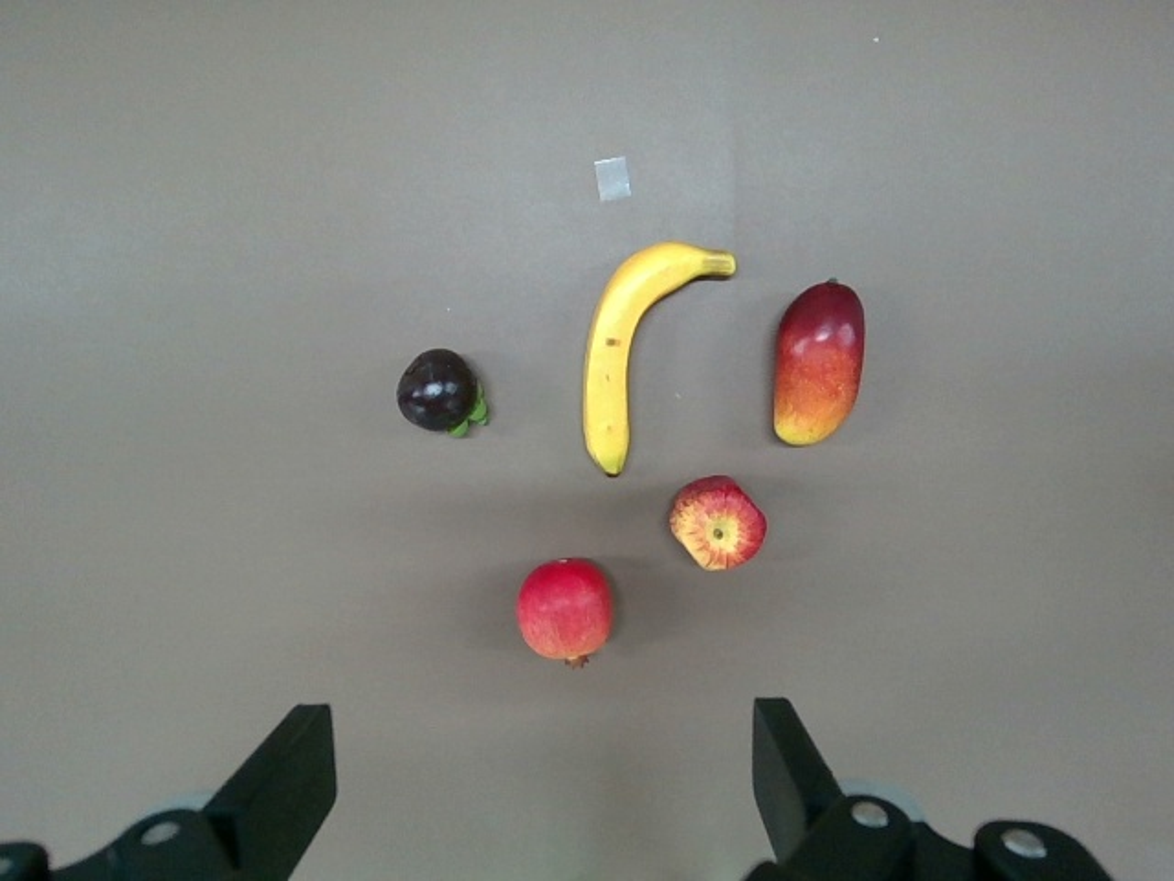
Wider than 4.8 cm? I mean the apple seen at [716, 518]. (yes/no) Yes.
would the red-yellow mango-like fruit seen at [820, 329] be more than 3.8 cm across
(yes/no) Yes.
What's the camera depth reading for the round red crowned fruit seen at [564, 597]? Approx. 54.2 cm.
The dark purple fruit seen at [437, 393]: how wide? Approx. 5.9 cm.
Check whether the round red crowned fruit seen at [564, 597] measures more than 4 cm from side to side. (yes/no) Yes.
